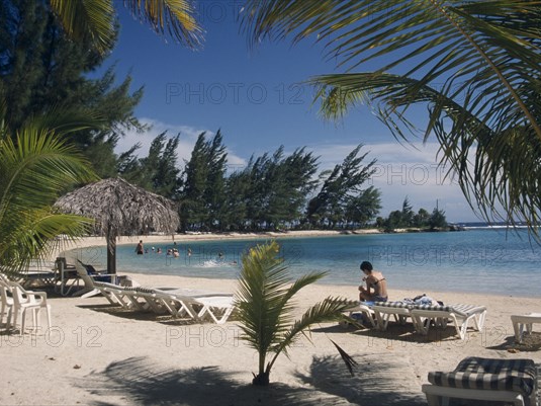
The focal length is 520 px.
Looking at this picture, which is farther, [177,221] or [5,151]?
[177,221]

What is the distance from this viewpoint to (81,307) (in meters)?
9.59

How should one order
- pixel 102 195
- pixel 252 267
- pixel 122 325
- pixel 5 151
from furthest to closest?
pixel 102 195
pixel 122 325
pixel 5 151
pixel 252 267

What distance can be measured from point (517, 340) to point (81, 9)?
20.8 ft

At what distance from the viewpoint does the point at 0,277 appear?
25.9ft

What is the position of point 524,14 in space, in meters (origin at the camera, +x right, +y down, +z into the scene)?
(1.38, -1.02, 2.87)

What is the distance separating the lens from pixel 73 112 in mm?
7537

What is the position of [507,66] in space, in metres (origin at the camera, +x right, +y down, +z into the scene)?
(1.23, -0.71, 2.73)

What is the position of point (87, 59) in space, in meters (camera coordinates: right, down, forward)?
(-5.58, -4.38, 15.94)

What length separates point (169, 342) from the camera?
6.55 metres

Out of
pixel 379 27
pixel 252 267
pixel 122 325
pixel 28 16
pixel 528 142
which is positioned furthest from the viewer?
pixel 28 16

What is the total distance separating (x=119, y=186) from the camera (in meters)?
12.3

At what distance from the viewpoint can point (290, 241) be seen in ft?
196

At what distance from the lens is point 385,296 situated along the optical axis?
802 cm

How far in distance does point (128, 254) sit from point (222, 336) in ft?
106

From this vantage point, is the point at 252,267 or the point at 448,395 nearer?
the point at 448,395

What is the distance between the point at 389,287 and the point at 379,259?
14002 millimetres

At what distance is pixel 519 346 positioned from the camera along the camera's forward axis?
6.52m

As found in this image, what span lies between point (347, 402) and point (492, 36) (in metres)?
3.11

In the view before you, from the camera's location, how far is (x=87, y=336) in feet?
21.8

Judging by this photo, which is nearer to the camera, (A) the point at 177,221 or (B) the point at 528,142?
(B) the point at 528,142

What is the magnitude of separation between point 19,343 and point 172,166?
171 feet

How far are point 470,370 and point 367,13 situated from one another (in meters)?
2.88
